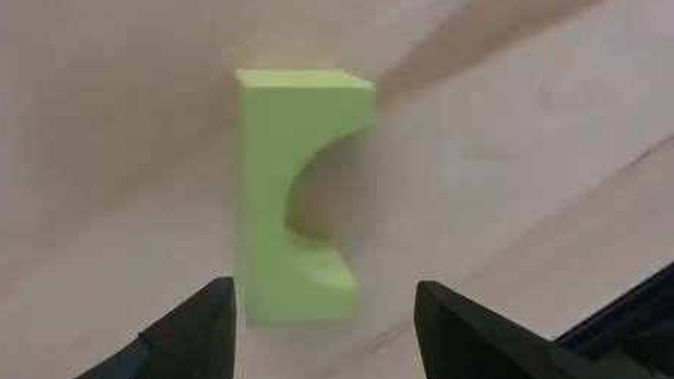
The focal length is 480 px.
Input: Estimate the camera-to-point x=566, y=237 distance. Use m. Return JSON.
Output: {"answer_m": 0.174}
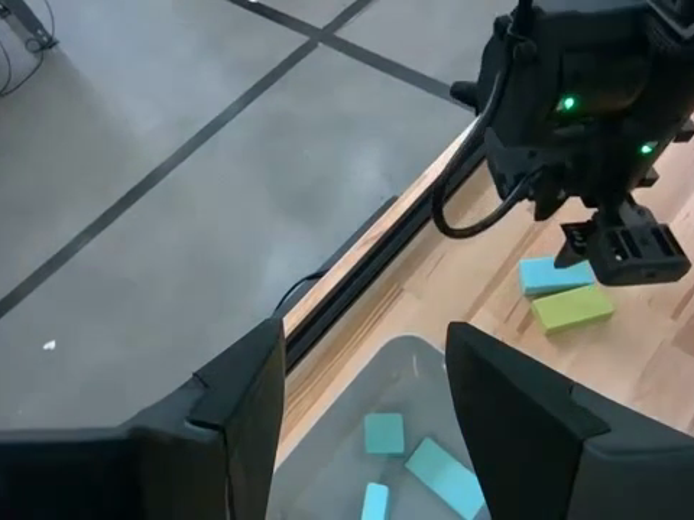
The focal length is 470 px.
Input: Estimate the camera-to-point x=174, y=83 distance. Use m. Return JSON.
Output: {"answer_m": 2.121}
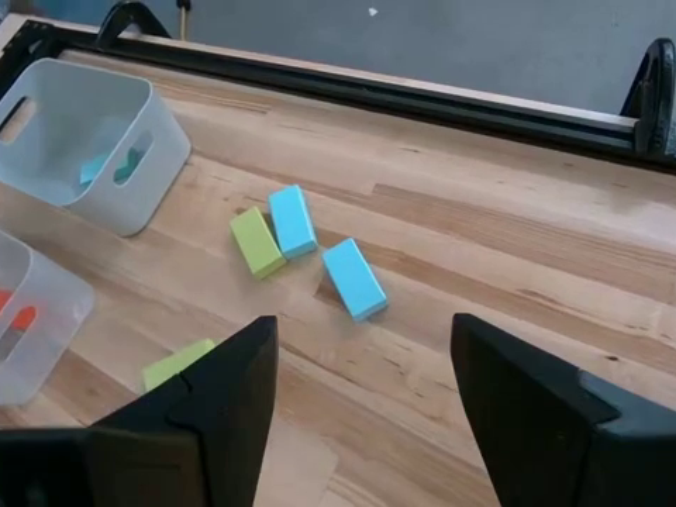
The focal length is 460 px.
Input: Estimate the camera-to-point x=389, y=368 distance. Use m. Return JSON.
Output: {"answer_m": 0.335}
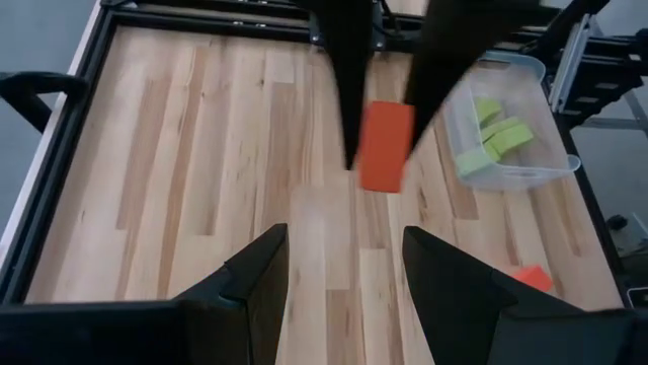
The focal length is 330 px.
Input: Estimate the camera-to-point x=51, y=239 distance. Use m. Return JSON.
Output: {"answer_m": 0.371}
